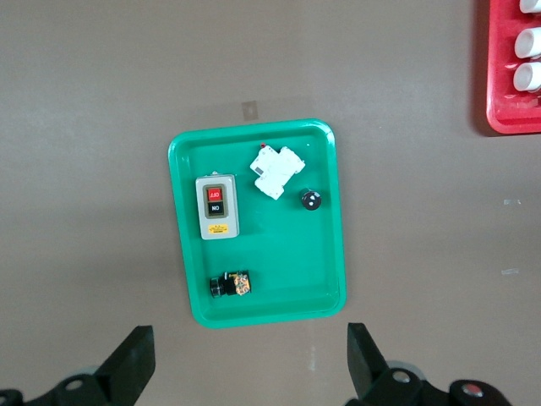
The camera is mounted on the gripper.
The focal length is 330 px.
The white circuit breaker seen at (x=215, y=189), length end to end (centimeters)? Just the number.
10.2
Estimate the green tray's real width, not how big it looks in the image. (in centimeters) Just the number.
26.0
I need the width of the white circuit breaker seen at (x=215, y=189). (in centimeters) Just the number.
6.1
